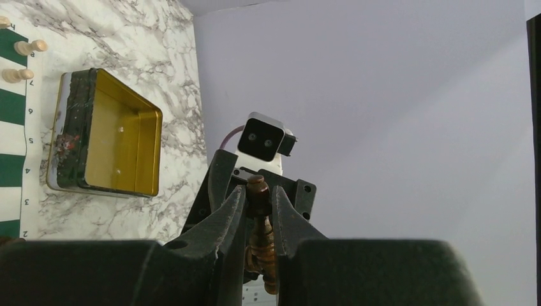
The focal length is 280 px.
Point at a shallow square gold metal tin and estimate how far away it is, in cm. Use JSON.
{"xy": [104, 155], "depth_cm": 44.7}
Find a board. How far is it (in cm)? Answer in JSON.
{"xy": [21, 149], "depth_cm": 32.1}
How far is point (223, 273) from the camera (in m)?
0.067
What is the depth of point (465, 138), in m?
0.796
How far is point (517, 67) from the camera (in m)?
0.760
